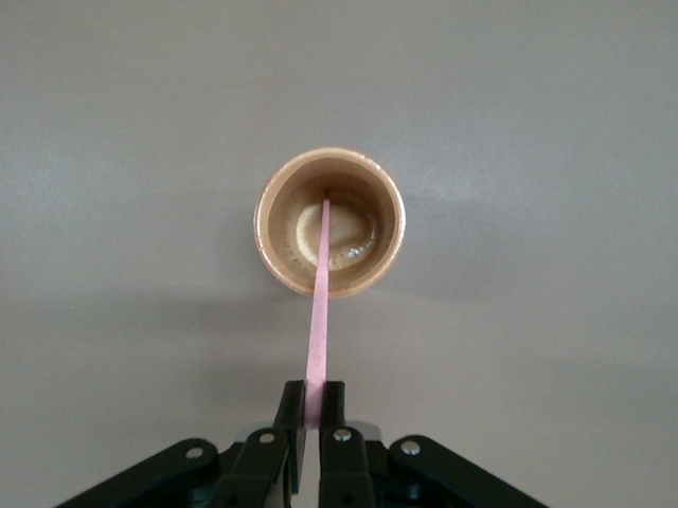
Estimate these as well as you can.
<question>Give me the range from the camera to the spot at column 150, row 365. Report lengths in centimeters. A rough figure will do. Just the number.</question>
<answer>35</answer>
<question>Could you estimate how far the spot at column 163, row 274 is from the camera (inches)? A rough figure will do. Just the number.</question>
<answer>14</answer>
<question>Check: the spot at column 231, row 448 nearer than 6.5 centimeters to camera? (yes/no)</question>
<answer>no</answer>
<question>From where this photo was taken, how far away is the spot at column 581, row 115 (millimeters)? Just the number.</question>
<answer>336</answer>
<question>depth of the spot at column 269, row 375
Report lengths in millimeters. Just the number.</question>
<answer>348</answer>
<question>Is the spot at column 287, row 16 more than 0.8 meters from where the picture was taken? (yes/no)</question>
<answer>no</answer>
